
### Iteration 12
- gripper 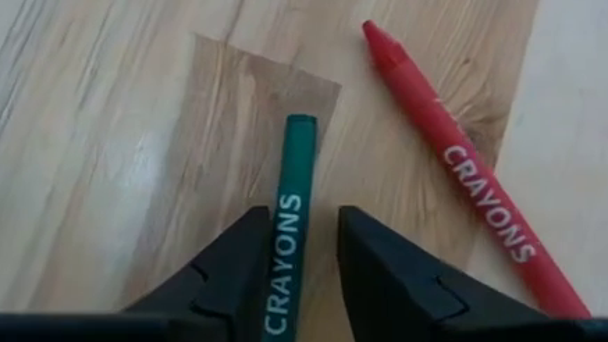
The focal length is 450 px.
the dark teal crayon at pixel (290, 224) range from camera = 9.1 centimeters
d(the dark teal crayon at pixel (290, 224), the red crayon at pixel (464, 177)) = 3.8 centimeters

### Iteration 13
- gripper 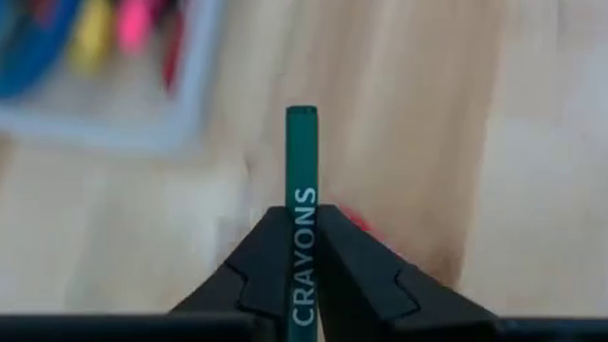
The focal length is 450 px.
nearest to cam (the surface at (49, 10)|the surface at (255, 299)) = The surface at (255, 299)
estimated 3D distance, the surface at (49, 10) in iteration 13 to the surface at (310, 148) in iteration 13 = 11.5 centimeters
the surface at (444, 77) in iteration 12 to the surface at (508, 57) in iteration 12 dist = 1.5 centimeters
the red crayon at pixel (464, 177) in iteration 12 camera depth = 9.8 centimeters
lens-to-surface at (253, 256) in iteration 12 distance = 7.7 centimeters
